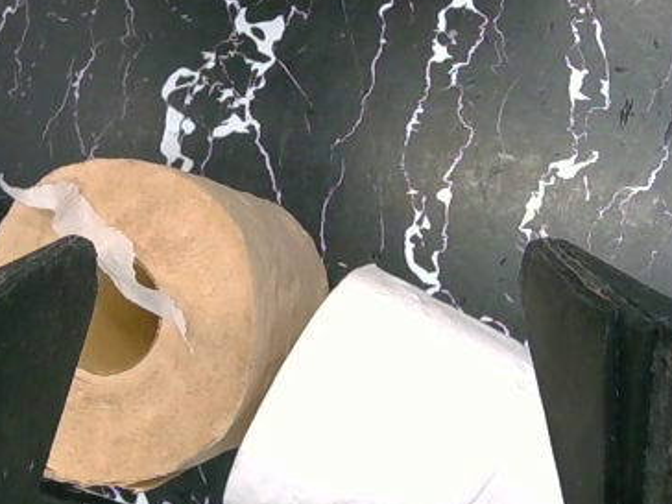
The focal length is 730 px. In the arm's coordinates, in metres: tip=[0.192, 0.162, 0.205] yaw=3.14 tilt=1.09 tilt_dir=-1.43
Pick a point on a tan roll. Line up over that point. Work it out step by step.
Tan roll: pixel (157, 407)
Spot straight below the gripper: (410, 280)
Gap right in the picture: about -0.076 m
Gap up in the picture: about -0.043 m
Picture right, in the arm's axes = (cos(yaw), sin(yaw)) = (cos(3.14), sin(3.14)) = (-1.000, 0.002)
Picture up, in the arm's axes = (-sin(yaw), cos(yaw)) = (-0.002, -1.000)
Move = gap right * picture right + gap up * picture up = -0.076 * (-1.000, 0.002) + (-0.043) * (-0.002, -1.000) = (0.076, 0.043) m
Target = tip + move = (0.192, 0.162) + (0.076, 0.043) = (0.268, 0.205) m
Distance to move = sqrt(0.076^2 + 0.043^2) = 0.087 m
Lined up before moving (within 0.02 m)? 0.087 >= 0.02, so no
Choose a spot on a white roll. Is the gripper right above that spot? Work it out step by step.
White roll: pixel (396, 462)
Spot straight below the gripper: (410, 280)
Gap right in the picture: about 0.002 m
Gap up in the picture: about -0.058 m
Picture right, in the arm's axes = (cos(yaw), sin(yaw)) = (cos(3.14), sin(3.14)) = (-1.000, 0.002)
Picture up, in the arm's axes = (-sin(yaw), cos(yaw)) = (-0.002, -1.000)
Move = gap right * picture right + gap up * picture up = 0.002 * (-1.000, 0.002) + (-0.058) * (-0.002, -1.000) = (-0.002, 0.058) m
Target = tip + move = (0.192, 0.162) + (-0.002, 0.058) = (0.190, 0.220) m
Distance to move = sqrt((-0.002)^2 + 0.058^2) = 0.058 m
Lined up (within 0.02 m)? 0.058 >= 0.02, so no
